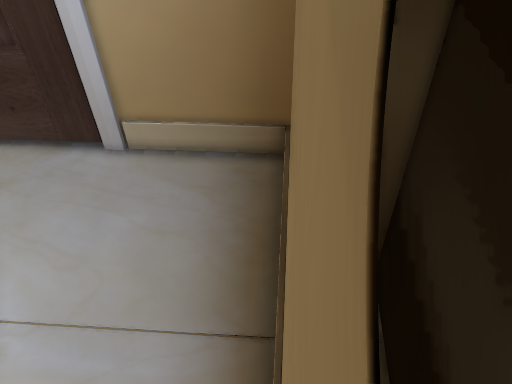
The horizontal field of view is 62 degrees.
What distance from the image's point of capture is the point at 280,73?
2.901 feet

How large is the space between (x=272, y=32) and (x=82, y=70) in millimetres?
406

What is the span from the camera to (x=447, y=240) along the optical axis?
0.433m

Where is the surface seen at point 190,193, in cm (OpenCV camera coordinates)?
(-14.2, 0.3, 93.4)

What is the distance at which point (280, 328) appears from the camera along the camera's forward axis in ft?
2.026

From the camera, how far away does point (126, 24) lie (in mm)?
836

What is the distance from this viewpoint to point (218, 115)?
0.969 metres

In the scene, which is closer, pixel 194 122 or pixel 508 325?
pixel 508 325

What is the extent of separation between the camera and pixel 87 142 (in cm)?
107.2

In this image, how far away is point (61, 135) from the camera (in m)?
1.049

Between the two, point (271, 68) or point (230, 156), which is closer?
point (271, 68)

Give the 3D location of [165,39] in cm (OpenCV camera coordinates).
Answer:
(-17.9, -30.2, 85.2)

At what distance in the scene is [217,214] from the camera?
888 mm

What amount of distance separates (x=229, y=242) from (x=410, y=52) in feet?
1.608

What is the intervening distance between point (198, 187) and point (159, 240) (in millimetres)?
161

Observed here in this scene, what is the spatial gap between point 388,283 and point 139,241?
1.539ft

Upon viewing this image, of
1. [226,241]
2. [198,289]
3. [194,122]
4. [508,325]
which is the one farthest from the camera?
[194,122]

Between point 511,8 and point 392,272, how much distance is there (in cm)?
41.4

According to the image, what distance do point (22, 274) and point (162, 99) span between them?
0.450m

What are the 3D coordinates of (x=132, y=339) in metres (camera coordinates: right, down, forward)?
(-0.200, 0.239, 0.696)

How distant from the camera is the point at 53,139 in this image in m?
1.060

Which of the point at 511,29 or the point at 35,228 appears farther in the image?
the point at 35,228

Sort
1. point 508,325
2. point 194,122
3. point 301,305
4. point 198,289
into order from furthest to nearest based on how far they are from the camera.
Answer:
point 194,122 > point 198,289 > point 508,325 > point 301,305
